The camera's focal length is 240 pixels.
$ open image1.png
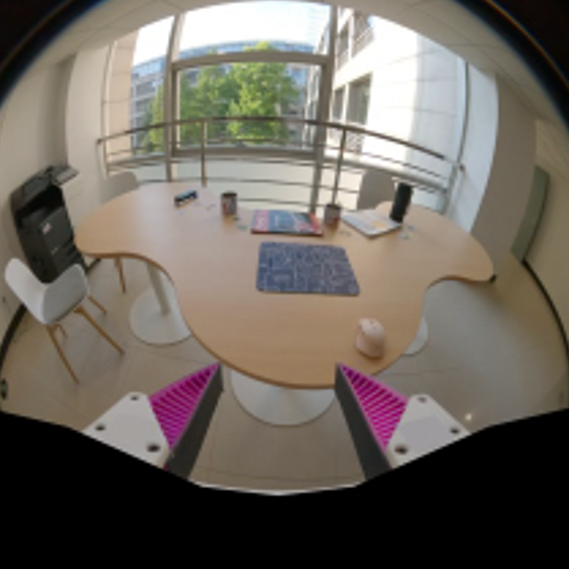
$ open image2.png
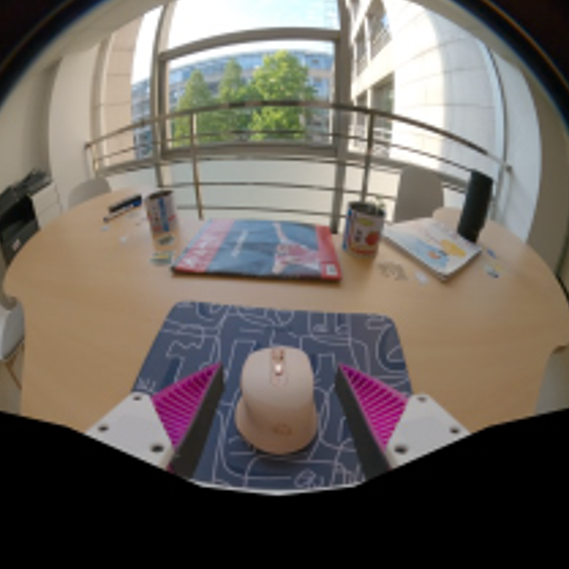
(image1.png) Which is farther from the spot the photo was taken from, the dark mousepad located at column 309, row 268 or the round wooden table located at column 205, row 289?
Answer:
dark mousepad
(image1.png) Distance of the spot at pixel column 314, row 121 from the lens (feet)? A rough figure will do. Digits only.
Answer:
6
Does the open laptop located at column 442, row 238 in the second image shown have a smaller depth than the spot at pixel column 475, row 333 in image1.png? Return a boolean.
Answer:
True
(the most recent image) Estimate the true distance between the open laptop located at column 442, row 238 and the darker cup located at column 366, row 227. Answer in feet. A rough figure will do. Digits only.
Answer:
1
